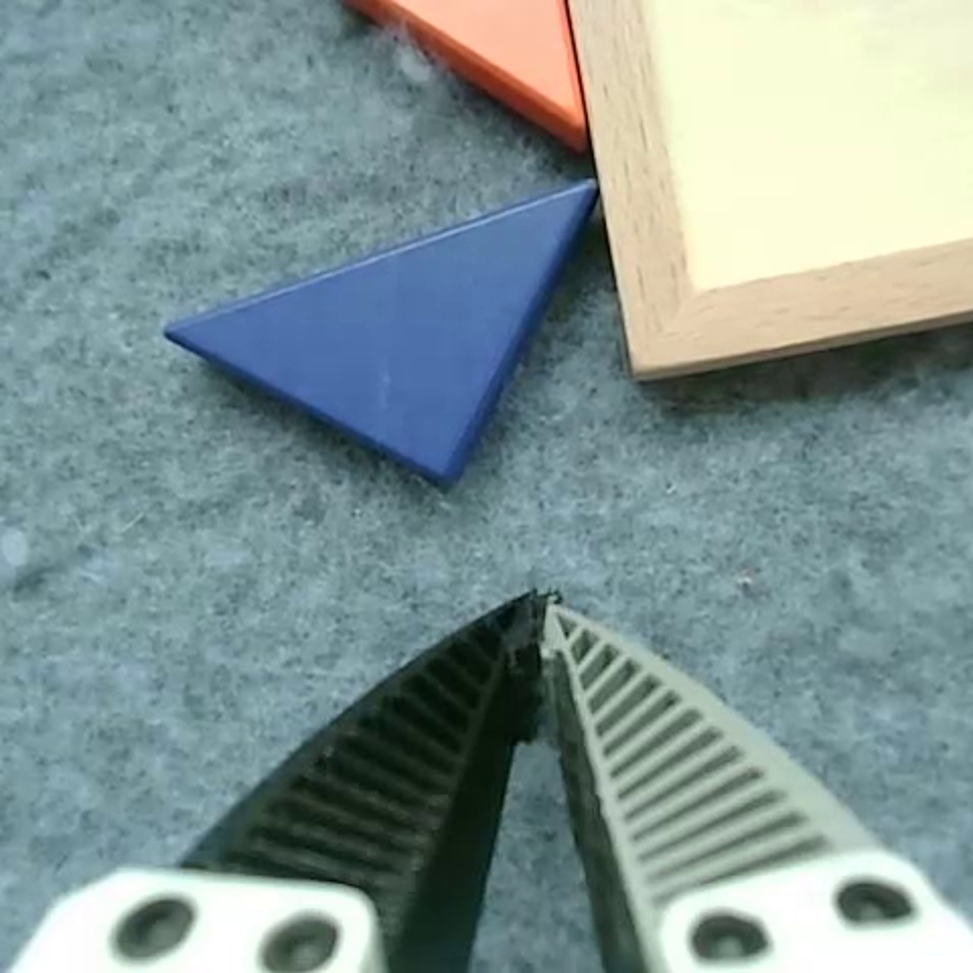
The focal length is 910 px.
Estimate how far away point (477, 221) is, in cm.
12.8
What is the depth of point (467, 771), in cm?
9.6
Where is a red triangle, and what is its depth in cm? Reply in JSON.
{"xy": [509, 45], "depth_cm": 12.9}
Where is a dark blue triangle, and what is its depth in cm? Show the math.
Position in the image: (396, 345)
Edges: (379, 254), (456, 476)
Size in pixels = √((456 - 379)² + (476 - 254)²) = 235 px
Actual size ≈ 3.3 cm
Distance from the camera = focal length · actual size / size in pixels = 910 · 3.3 / 235 = 12.8 cm
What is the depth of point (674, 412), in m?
0.134
